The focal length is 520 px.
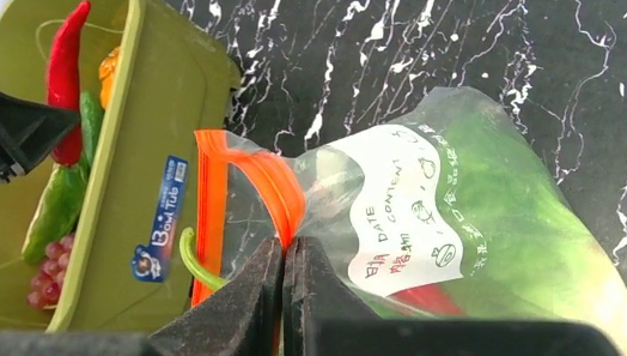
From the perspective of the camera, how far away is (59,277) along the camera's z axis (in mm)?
529

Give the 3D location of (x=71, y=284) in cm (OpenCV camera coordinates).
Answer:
(-18.9, 8.3, 40.3)

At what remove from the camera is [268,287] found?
10.8cm

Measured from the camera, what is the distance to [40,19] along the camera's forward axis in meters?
0.61

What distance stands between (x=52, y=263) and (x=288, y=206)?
0.49 metres

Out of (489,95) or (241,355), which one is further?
(489,95)

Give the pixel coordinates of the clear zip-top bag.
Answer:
[479,217]

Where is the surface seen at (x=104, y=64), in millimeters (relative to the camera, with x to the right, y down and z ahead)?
(-270, -147, 672)

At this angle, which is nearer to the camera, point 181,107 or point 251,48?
point 181,107

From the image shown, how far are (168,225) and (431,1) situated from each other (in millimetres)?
322

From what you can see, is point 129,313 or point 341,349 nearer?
point 341,349

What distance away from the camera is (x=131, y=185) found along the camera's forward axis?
1.482ft

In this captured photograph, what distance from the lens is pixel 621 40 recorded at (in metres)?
0.38

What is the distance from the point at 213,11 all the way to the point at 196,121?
194 mm

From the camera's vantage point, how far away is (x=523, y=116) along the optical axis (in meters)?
0.41

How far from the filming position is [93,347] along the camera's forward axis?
1.36 inches

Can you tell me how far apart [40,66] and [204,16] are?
8.23 inches

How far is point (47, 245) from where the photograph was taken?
0.54 meters
